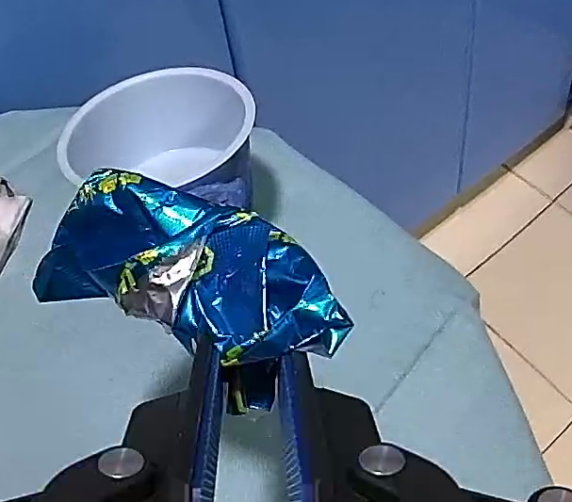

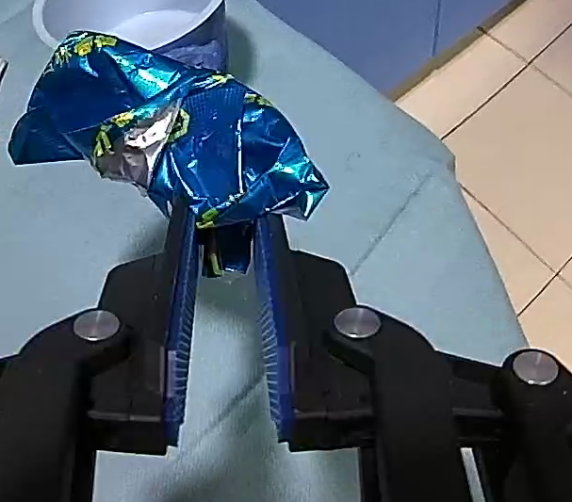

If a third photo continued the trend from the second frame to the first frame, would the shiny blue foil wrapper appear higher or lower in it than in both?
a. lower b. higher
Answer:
a
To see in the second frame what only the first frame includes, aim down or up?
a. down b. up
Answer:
b
